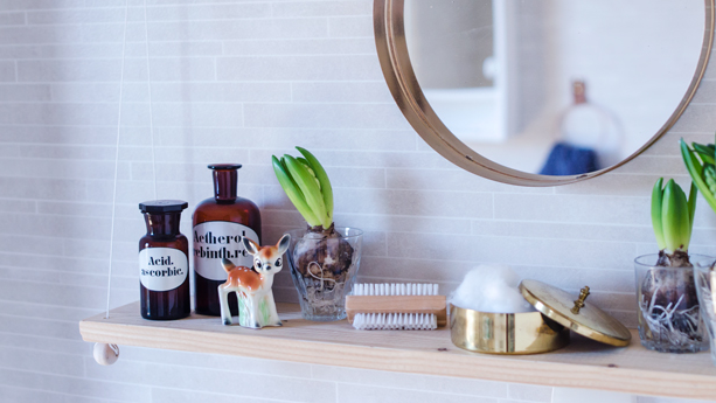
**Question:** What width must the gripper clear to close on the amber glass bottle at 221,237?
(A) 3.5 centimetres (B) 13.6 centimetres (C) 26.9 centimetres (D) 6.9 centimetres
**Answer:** D

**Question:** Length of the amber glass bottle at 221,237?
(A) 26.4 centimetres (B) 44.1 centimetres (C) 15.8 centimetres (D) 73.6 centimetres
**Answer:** C

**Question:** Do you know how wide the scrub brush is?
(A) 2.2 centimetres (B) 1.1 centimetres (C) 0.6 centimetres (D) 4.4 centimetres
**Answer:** D

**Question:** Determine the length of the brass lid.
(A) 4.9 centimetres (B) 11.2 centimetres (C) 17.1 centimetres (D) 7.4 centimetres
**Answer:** B

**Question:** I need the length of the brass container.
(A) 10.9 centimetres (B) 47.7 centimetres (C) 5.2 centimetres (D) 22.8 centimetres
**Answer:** A

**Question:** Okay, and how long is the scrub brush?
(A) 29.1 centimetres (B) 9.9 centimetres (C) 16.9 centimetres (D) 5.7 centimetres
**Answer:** B

